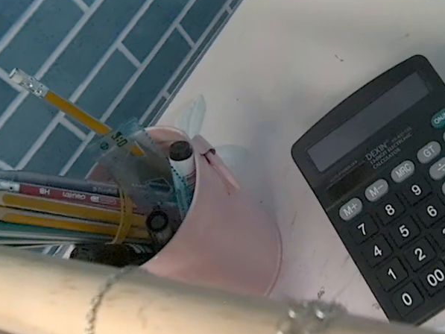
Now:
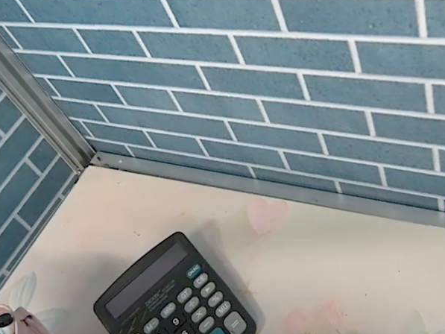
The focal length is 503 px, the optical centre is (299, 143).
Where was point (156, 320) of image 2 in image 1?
[385, 184]
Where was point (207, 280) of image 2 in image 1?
out of view
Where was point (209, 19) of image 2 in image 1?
out of view
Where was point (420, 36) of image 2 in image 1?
out of view
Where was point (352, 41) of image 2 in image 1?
out of view
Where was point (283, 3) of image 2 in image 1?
out of view
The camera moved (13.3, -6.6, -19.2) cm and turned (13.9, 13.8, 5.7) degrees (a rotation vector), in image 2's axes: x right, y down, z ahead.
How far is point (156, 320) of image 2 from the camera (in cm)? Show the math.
Match in image 1: (385, 184)
Lens distortion: small, but non-square pixels can throw off triangulation
Depth by eye ≈ 52.6 cm
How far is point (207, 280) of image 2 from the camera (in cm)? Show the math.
Match in image 1: out of view, so can't triangulate
Depth by eye ≈ 54.4 cm
